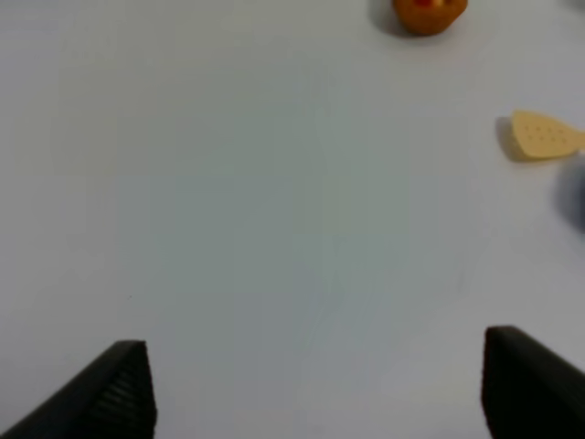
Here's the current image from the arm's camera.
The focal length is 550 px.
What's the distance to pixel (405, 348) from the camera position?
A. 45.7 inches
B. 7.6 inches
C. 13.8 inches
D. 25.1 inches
C
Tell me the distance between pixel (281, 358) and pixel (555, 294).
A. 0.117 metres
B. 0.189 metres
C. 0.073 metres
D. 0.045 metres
B
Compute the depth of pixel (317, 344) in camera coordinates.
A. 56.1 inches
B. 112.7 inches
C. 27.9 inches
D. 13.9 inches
D
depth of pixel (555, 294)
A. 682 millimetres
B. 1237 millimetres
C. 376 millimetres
C
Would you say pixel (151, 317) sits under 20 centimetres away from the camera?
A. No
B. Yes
A
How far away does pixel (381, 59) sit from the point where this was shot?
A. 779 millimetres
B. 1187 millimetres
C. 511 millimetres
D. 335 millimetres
C
